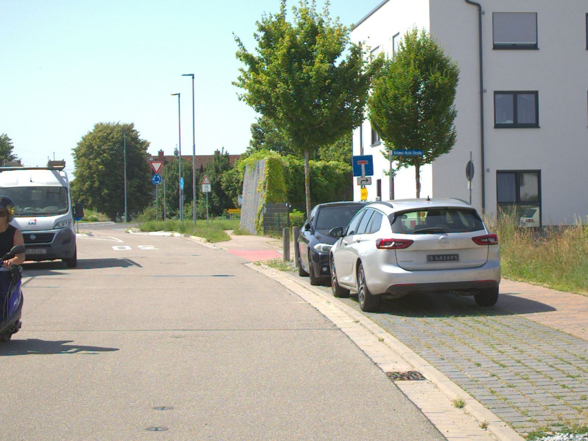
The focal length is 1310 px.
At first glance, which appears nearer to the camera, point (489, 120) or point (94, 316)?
point (94, 316)

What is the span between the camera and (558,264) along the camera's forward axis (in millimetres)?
23277

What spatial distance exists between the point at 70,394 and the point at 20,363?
2080mm

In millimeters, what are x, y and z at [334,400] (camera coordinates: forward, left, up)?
(10320, -320, -1410)

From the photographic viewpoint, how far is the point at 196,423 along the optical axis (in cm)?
925

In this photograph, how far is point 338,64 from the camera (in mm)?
29190

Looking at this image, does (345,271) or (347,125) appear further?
(347,125)

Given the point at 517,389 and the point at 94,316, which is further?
the point at 94,316

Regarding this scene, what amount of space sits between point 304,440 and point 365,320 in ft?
27.4

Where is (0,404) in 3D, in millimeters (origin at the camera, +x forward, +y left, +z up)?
(9983, 2226, -1385)

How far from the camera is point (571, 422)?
8978 millimetres

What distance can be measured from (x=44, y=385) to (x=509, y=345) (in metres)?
4.94

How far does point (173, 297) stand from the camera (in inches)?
822

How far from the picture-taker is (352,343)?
46.9 feet

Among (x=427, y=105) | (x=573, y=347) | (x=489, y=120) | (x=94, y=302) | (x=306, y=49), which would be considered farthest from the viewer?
(x=489, y=120)

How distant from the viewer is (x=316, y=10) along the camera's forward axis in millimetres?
30703

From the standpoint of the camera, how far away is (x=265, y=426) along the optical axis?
29.5 ft

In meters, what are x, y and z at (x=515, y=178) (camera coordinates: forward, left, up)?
(47.57, -8.05, 1.50)

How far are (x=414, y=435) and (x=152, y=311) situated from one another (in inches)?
391

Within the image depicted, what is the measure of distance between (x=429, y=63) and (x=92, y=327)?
2322cm

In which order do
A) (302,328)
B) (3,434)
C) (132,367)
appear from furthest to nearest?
(302,328), (132,367), (3,434)

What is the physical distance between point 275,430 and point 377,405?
1392mm

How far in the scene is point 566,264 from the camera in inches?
891
